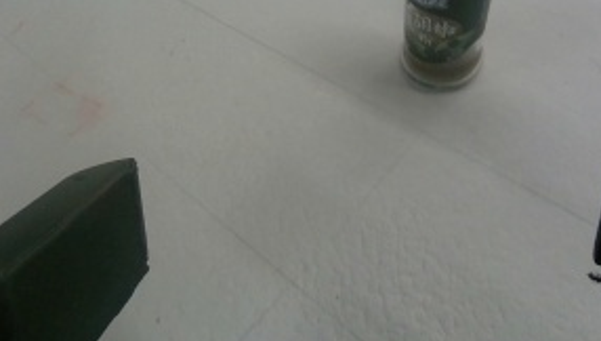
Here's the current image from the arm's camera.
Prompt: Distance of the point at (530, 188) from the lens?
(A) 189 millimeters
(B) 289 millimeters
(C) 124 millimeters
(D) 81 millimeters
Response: A

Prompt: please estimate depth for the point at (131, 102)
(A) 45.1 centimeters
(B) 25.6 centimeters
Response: B

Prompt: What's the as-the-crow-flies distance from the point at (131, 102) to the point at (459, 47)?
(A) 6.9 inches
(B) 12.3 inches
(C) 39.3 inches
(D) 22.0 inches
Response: A

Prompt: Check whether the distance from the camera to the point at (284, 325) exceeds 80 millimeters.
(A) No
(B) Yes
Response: B

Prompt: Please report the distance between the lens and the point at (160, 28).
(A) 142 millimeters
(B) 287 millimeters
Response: B

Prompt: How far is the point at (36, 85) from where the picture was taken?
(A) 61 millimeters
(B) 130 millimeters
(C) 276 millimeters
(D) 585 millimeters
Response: C

